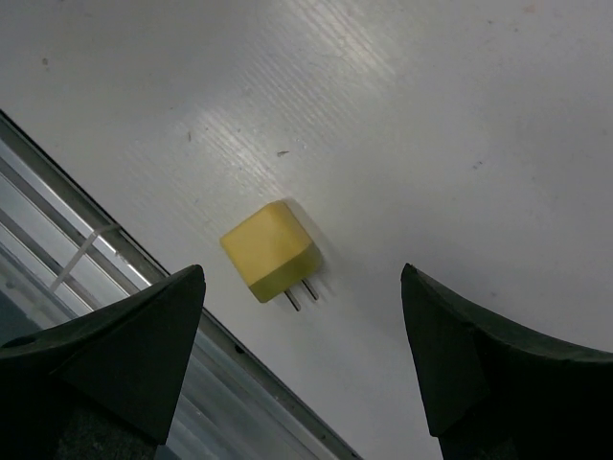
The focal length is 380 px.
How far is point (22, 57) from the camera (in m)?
0.235
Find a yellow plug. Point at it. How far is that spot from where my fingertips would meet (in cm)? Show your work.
Where the fingertips would meet: pixel (300, 275), depth ≈ 14.9 cm
Yellow plug: pixel (273, 253), depth ≈ 20.2 cm
Forward = object depth - fingertip depth = 20.2 - 14.9 = 5.3 cm
Right of the fingertips ≈ -1.6 cm
Down from the fingertips ≈ -0.5 cm
Distance = √(forward² + right² + down²) = √(5.3² + (-1.6)² + (-0.5)²) = 5.6 cm
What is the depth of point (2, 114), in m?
0.249
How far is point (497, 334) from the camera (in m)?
0.080
